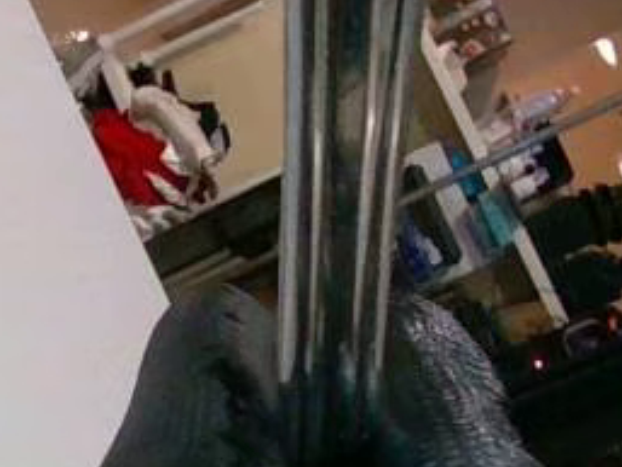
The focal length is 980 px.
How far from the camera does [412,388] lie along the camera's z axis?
7.2 cm

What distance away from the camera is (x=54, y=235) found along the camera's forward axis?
480 millimetres

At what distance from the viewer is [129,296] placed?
54.3cm

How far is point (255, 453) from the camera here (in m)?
0.067

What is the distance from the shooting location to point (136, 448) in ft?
0.222

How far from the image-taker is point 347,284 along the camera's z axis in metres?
0.069

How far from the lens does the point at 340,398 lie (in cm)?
7.1
